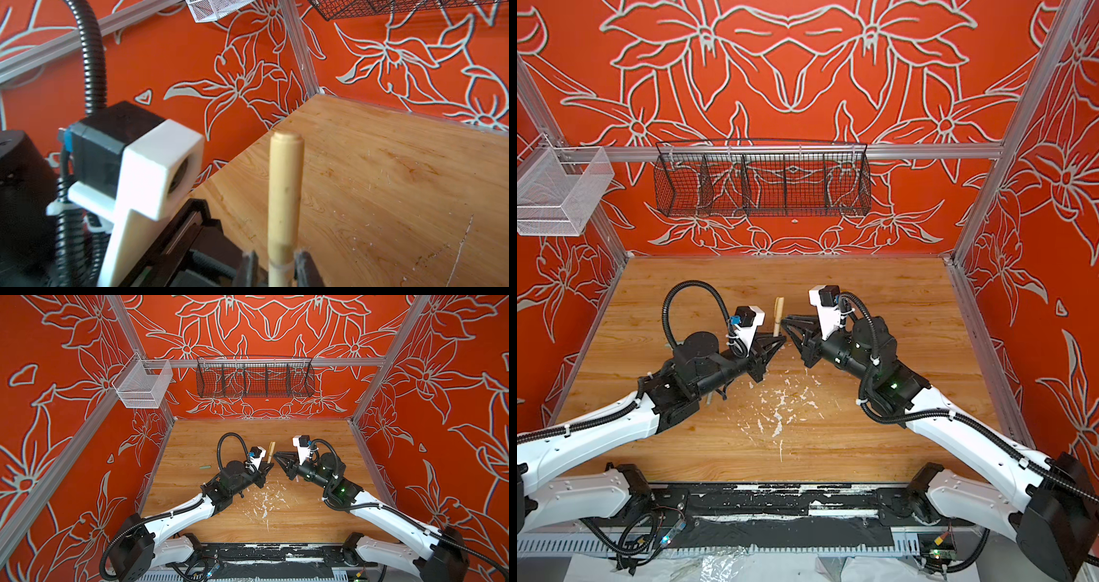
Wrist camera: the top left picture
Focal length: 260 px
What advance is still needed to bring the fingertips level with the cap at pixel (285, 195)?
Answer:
0.01 m
